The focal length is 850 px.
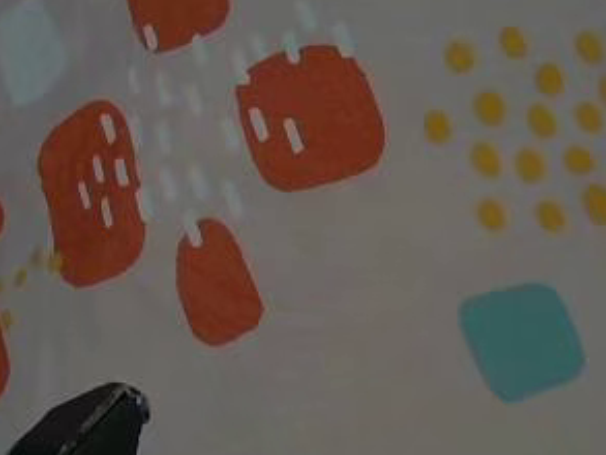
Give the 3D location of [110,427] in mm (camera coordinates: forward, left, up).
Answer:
(98, 23, -23)

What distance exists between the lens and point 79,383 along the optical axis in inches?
8.50

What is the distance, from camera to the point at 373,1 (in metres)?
0.22

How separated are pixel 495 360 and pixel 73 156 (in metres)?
0.12

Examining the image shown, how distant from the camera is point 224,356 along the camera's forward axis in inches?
8.00

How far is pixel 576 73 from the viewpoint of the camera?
0.21 meters

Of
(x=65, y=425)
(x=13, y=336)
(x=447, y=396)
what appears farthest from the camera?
(x=13, y=336)

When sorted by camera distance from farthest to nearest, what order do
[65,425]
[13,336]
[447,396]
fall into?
[13,336] → [447,396] → [65,425]

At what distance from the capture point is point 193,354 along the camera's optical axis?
0.21 meters

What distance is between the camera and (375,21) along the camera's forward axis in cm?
21.5

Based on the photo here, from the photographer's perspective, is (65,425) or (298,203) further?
(298,203)

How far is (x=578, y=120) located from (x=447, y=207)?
0.04m

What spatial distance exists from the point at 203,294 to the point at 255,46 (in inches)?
2.51

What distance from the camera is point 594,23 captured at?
8.33 inches

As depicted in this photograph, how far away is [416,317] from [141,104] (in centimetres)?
9.1

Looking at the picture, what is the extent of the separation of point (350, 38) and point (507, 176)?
52 millimetres

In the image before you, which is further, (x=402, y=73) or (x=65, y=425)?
(x=402, y=73)

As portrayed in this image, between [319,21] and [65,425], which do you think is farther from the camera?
[319,21]

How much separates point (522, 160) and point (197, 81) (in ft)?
0.27

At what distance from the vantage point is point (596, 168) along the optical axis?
7.90 inches

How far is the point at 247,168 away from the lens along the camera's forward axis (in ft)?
0.69

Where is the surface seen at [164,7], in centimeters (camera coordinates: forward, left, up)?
(23.1, 3.6, 5.7)

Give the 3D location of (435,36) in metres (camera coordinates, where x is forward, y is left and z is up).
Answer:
(0.212, -0.033, 0.046)
